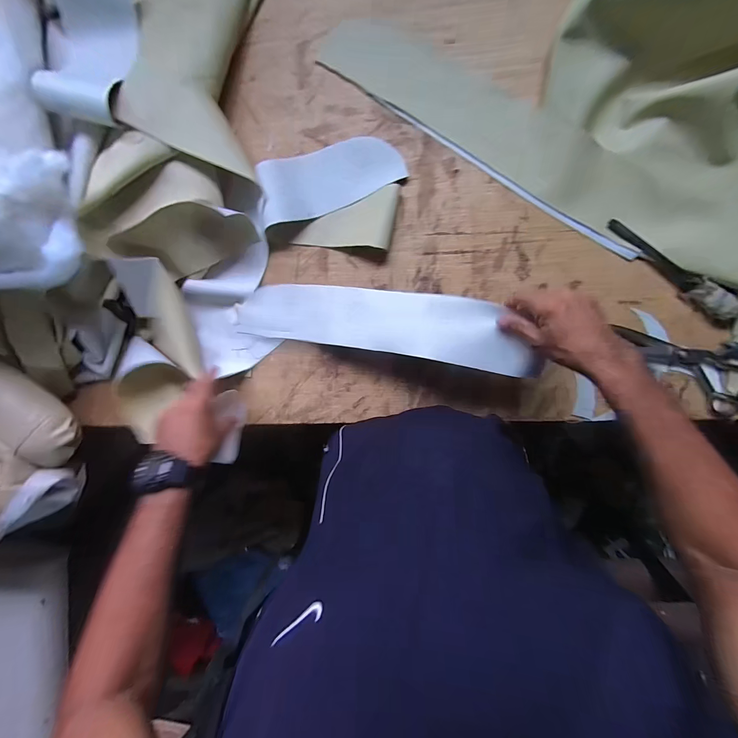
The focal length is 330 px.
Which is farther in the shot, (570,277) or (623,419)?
(570,277)

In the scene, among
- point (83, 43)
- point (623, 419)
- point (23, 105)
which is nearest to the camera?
point (623, 419)

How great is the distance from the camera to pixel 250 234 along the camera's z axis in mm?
555

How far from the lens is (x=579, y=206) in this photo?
531mm

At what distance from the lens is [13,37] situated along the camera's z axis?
0.428 metres

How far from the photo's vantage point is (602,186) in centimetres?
51.1

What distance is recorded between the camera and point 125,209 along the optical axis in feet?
1.571

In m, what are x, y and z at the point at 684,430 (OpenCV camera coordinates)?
(0.311, 0.060, 0.326)

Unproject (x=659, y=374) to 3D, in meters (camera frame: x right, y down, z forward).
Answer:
(0.469, 0.008, 0.532)

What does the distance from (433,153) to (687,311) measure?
0.465 m

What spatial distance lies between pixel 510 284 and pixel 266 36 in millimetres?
558

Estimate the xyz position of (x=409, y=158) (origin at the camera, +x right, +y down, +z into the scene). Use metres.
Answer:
(0.065, -0.336, 0.529)

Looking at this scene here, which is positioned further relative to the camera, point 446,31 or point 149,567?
point 446,31

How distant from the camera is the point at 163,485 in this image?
389 mm

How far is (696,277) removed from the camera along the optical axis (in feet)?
1.596

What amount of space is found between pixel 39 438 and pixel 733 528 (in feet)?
2.893

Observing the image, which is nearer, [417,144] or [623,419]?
[623,419]

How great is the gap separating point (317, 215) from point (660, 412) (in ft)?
1.725

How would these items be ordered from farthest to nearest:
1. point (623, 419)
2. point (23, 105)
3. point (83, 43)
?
1. point (83, 43)
2. point (23, 105)
3. point (623, 419)

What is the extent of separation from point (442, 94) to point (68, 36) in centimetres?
55.2

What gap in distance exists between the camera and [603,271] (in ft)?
1.702

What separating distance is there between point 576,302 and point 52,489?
82.5cm

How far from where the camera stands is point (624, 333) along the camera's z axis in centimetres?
52.8
